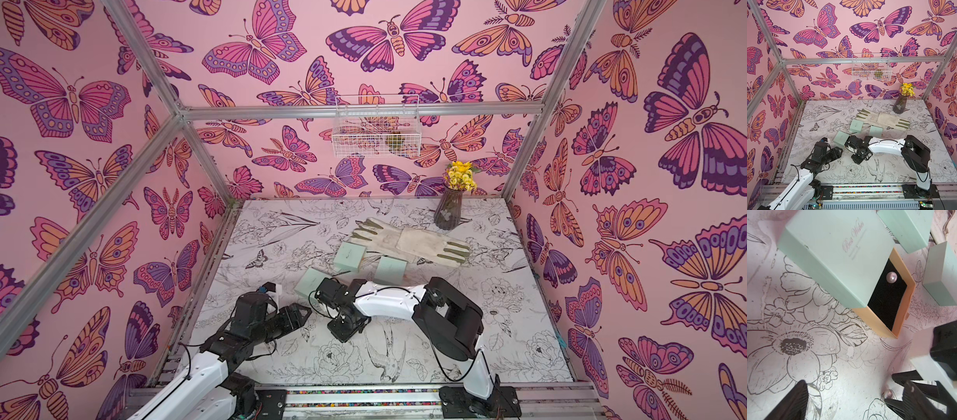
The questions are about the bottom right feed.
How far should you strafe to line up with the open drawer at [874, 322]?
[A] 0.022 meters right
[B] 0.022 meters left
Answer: [A]
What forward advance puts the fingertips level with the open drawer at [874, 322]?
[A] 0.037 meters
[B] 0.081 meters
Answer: [B]
